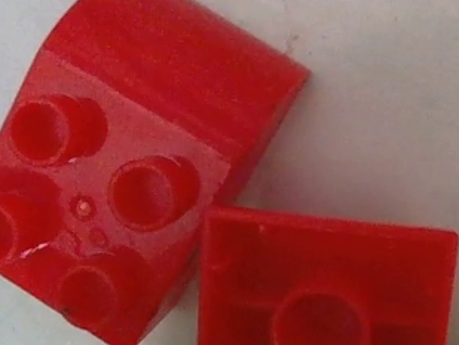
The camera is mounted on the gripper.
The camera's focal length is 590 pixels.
### Which way should the camera turn, right or left, for the red lego located at <149, 106> to leave the frame before whatever is at the centre of the current view does?
Right.

### If we cropped this photo down to only its left half, would the red lego located at <149, 106> still be in it?
Yes.

